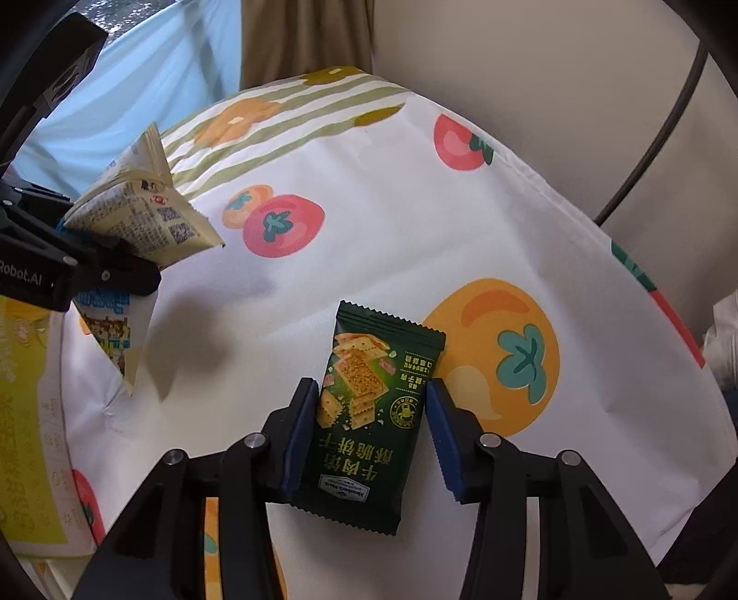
| far object point (191, 285) vs point (543, 417) | Point (191, 285). |
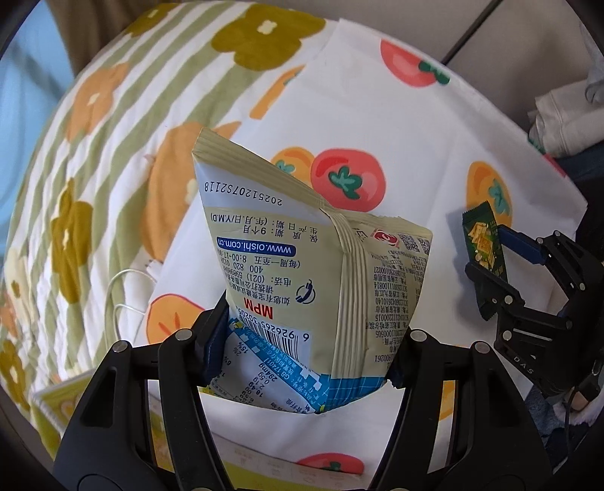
| far object point (346, 88) vs point (128, 90) | Point (128, 90). |
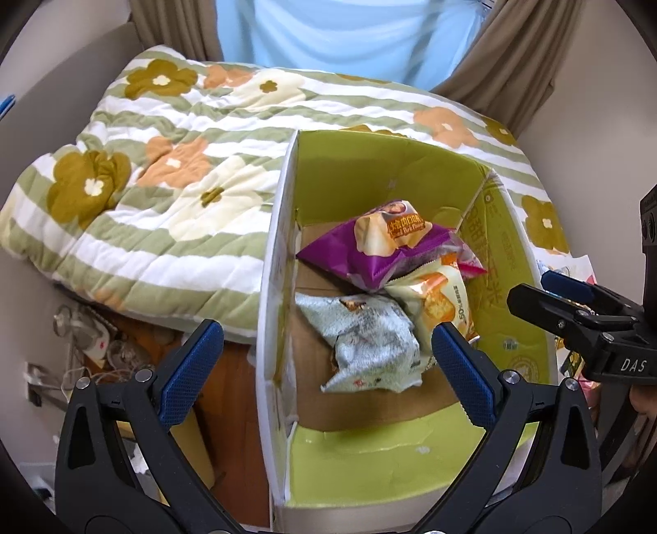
| far object point (119, 317) vs point (146, 258) | Point (119, 317). |
